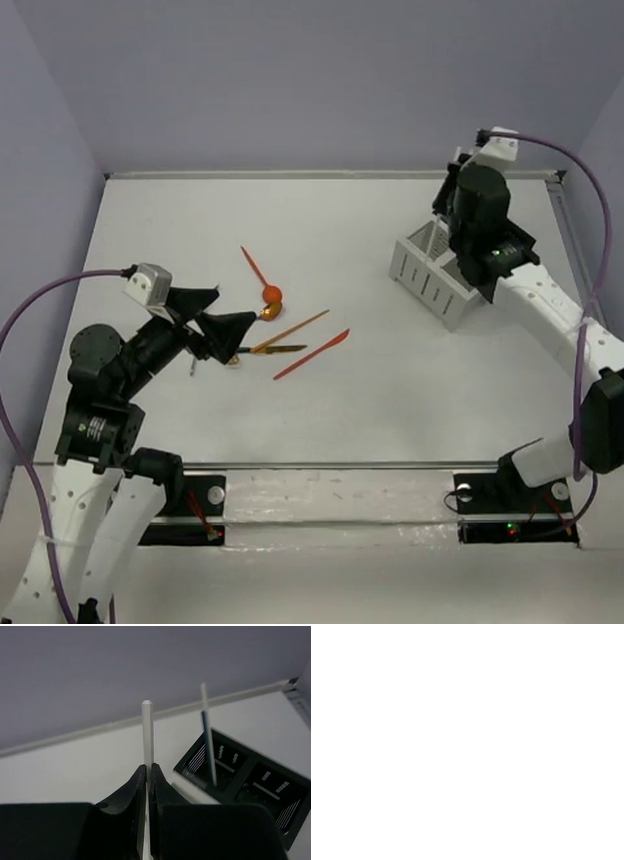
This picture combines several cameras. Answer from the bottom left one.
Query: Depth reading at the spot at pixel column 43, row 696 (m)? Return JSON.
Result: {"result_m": 0.482}
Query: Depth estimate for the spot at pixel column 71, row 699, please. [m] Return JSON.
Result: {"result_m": 0.505}
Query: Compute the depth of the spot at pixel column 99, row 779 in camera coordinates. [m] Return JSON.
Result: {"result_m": 0.485}
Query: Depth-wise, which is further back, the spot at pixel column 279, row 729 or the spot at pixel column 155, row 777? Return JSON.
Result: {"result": "spot at pixel column 279, row 729"}
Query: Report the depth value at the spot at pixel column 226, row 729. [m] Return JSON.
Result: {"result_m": 0.492}
